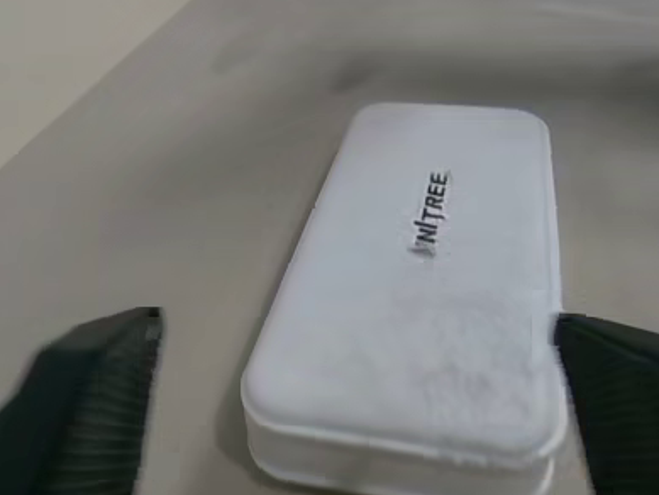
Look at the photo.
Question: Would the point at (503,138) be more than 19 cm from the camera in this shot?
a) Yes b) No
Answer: a

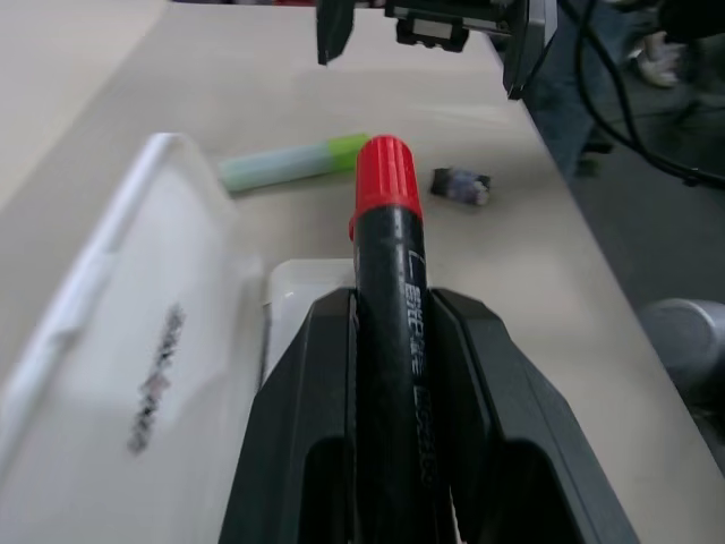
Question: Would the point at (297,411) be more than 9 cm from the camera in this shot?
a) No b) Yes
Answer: a

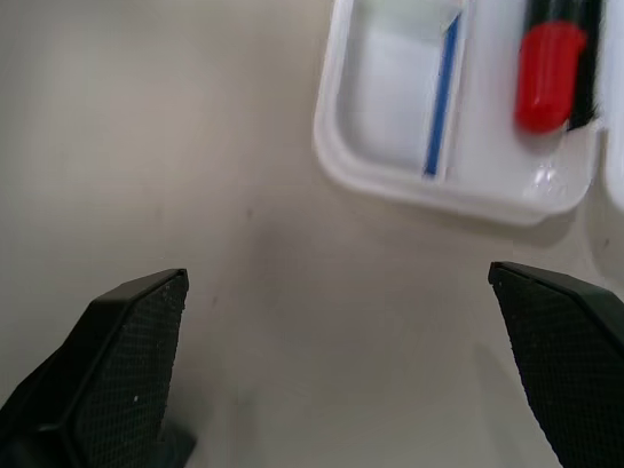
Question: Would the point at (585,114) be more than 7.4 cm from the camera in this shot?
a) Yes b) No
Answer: a

